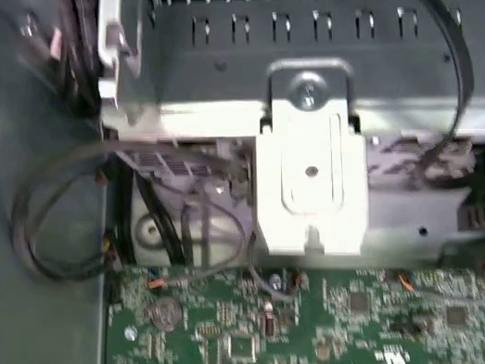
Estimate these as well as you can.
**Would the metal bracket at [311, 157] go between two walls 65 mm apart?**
Yes

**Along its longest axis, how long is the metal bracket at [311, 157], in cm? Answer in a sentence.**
The estimated length of the metal bracket at [311, 157] is 8.5 cm.

